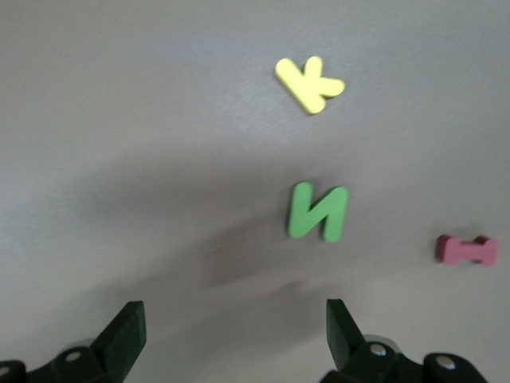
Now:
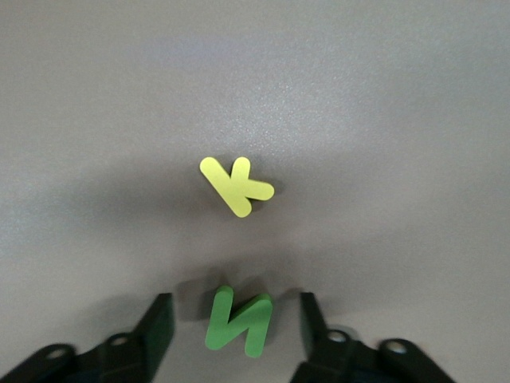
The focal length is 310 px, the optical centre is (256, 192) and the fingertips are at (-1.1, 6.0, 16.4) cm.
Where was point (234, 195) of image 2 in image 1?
[307, 93]
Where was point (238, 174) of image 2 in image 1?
[310, 73]
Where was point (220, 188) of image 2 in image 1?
[294, 88]
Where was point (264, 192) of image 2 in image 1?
[335, 88]
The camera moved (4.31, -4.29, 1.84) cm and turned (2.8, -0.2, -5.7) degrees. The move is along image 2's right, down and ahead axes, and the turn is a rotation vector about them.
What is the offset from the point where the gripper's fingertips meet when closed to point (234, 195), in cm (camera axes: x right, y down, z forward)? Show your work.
Match in image 1: (307, 93)
Lens distortion: small
Corrected for the turn = (307, 93) rotated by (-2.8, 0.2, 5.7) degrees = (316, 115)
Shift in x = 316 - 234 = 82 px
Pixels from centre = 316 - 256 = 60 px
Depth = (focal length * move right - pixels from centre * move ahead) / shift = (310 * 4.31 - 60 * 1.84) / 82 = (1336.1 - 110.4) / 82 = 1225.7 / 82 = 14.9 cm
Right of the camera = (x - centre x) * depth / focal length = (234 - 256) * 14.9 / 310 = -1.1 cm
Down from the camera = (y - centre y) * depth / focal length = (195 - 192) * 14.9 / 310 = 0.1 cm
From the fingertips = (right, down, depth) - fingertips = (-1.1, 0.1, 14.9) - (-1.1, 6.0, 16.4) = (0.0, -5.9, -1.5) cm
Is that point where the fingertips would close? no
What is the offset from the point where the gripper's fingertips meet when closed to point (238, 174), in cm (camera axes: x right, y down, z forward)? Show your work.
Match in image 1: (310, 73)
Lens distortion: small
Corrected for the turn = (310, 73) rotated by (-2.8, 0.2, 5.7) degrees = (321, 96)
Shift in x = 321 - 238 = 83 px
Pixels from centre = 321 - 256 = 65 px
Depth = (focal length * move right - pixels from centre * move ahead) / shift = (310 * 4.31 - 65 * 1.84) / 83 = (1336.1 - 119.6) / 83 = 1216.5 / 83 = 14.7 cm
Right of the camera = (x - centre x) * depth / focal length = (238 - 256) * 14.7 / 310 = -0.9 cm
Down from the camera = (y - centre y) * depth / focal length = (174 - 192) * 14.7 / 310 = -0.9 cm
From the fingertips = (right, down, depth) - fingertips = (-0.9, -0.9, 14.7) - (-1.1, 6.0, 16.4) = (0.2, -6.9, -1.7) cm
Is that point where the fingertips would close? no
